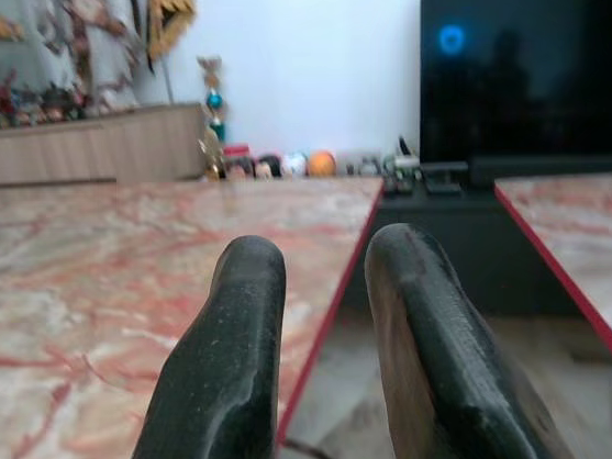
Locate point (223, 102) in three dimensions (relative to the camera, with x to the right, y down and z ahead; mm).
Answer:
(-317, -487, 1717)

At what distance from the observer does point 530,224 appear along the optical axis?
622 mm

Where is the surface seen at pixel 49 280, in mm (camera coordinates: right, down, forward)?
(-339, 68, 582)

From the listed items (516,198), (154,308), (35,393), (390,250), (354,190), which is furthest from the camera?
(354,190)

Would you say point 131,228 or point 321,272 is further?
point 131,228

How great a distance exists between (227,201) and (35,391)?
1.850ft

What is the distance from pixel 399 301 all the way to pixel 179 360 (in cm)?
3.7

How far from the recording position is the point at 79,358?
1.315ft

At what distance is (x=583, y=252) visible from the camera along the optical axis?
0.519 meters

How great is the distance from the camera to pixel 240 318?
0.224 ft

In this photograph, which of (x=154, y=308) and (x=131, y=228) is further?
(x=131, y=228)

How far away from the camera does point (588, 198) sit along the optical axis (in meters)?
0.706

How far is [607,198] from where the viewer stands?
697mm

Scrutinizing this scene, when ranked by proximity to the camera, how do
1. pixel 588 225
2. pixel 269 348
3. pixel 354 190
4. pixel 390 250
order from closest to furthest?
pixel 269 348, pixel 390 250, pixel 588 225, pixel 354 190

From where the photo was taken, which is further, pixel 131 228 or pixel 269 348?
pixel 131 228

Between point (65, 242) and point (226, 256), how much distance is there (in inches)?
29.62

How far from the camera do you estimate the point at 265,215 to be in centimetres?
77.7

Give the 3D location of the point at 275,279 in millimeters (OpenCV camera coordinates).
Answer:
(-6, 10, 87)

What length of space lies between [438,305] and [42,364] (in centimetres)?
43.2

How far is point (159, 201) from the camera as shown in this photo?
947mm

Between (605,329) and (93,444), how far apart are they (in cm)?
40.8

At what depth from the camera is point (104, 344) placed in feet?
1.377

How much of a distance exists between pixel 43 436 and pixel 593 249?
57.5 cm
